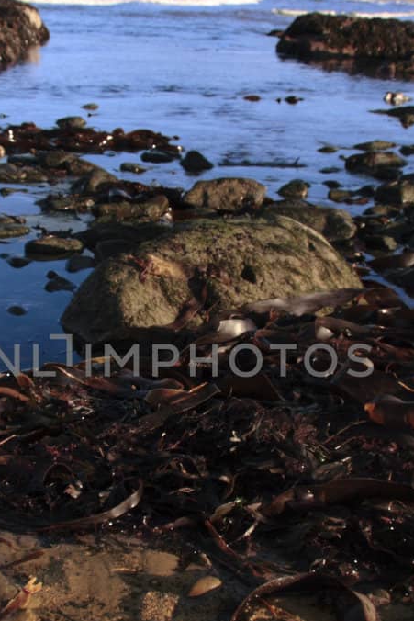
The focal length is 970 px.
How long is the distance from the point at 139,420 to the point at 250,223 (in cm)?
238

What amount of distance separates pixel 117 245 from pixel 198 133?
6.29 metres

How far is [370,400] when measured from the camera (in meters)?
3.95

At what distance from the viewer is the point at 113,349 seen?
486 centimetres

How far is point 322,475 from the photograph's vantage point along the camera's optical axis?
3.39m

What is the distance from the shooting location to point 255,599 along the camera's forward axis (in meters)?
2.80

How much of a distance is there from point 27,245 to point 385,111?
10408mm

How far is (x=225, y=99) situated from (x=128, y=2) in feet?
114

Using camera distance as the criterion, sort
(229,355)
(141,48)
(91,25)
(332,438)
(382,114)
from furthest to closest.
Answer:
(91,25) > (141,48) > (382,114) > (229,355) > (332,438)

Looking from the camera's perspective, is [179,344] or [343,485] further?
[179,344]

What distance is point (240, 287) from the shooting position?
17.6 feet

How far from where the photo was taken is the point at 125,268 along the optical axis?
524 cm

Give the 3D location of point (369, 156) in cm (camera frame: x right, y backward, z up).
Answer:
(178, -1083, 168)

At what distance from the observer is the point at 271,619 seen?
280 cm

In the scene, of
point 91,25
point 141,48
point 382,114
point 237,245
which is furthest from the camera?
point 91,25

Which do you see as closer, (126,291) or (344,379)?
(344,379)

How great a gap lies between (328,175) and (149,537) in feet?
24.8

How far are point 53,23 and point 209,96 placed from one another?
1755 centimetres

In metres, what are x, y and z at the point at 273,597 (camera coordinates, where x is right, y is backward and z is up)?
(0.20, -2.87, -0.86)

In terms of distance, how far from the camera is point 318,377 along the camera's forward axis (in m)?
4.27

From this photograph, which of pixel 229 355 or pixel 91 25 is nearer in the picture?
pixel 229 355

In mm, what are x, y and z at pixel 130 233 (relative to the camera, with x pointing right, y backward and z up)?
(-550, -6952, 547)

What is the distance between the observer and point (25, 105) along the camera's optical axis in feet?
46.0
